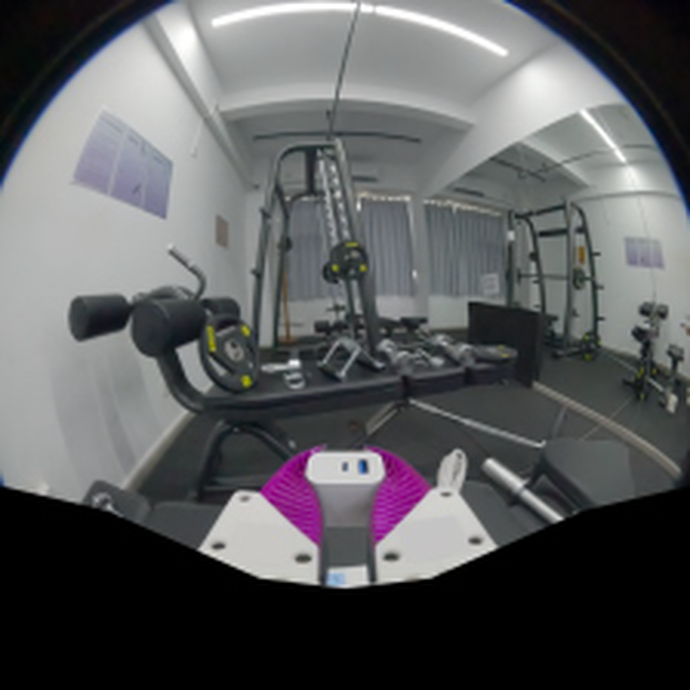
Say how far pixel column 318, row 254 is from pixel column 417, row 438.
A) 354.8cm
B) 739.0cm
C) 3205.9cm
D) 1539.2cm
A
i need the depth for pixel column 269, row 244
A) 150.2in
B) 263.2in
A
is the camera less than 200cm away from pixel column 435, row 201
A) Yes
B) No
B
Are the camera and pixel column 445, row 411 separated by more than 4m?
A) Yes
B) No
B
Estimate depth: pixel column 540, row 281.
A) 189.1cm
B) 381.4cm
B
